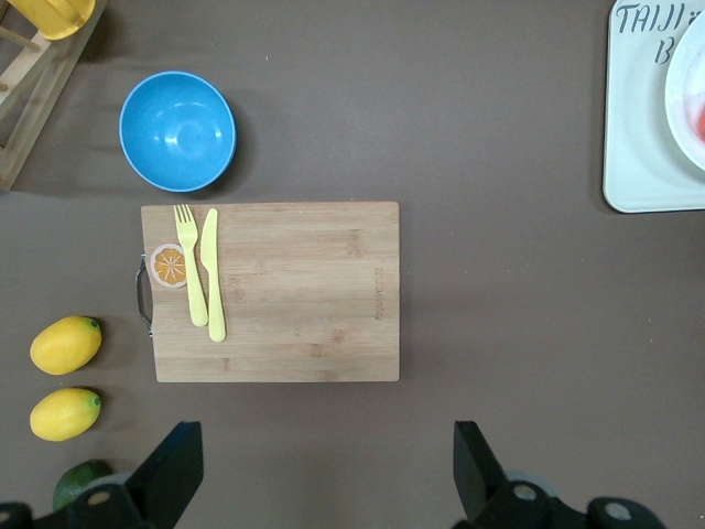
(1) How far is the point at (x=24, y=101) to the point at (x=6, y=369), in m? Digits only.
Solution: 0.365
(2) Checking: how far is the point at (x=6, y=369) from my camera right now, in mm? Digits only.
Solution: 596
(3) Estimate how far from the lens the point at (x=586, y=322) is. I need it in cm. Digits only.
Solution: 57.2
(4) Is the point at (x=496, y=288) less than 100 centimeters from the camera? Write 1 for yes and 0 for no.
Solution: 1
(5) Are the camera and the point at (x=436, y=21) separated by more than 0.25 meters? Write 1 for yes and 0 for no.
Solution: 1
